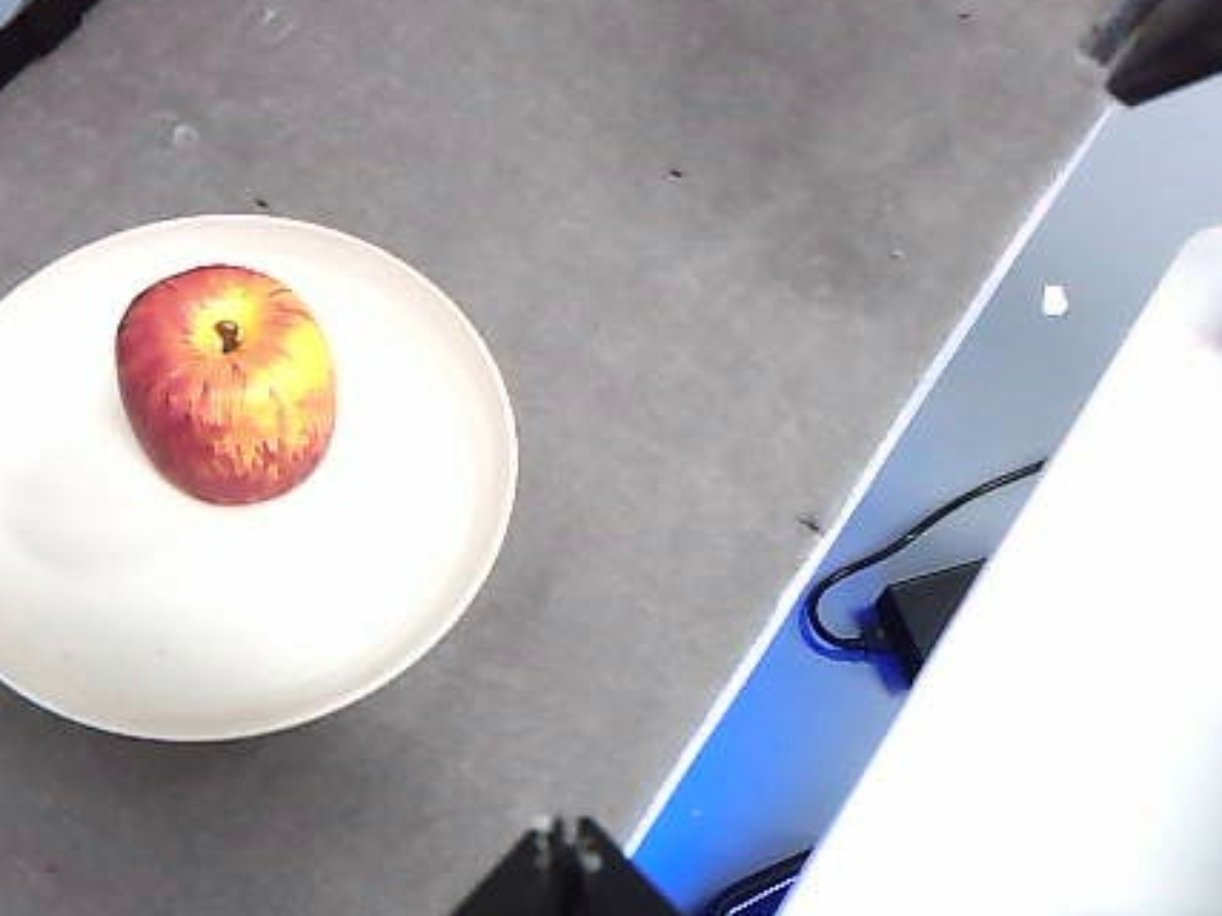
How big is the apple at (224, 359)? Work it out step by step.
Real size: about 7.7 cm
Edges: (224, 267), (224, 502)
Size in pixels = 502 - 267 = 235 px
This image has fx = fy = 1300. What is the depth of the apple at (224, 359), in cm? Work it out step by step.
Distance = focal length * real size / size in pixels = 1300 * 7.7 / 235 = 42.6 cm
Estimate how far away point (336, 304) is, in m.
0.479
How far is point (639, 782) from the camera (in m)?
0.431
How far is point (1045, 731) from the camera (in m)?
0.439
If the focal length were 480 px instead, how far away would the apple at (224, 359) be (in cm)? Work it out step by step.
Distance = focal length * real size / size in pixels = 480 * 7.7 / 235 = 15.7 cm
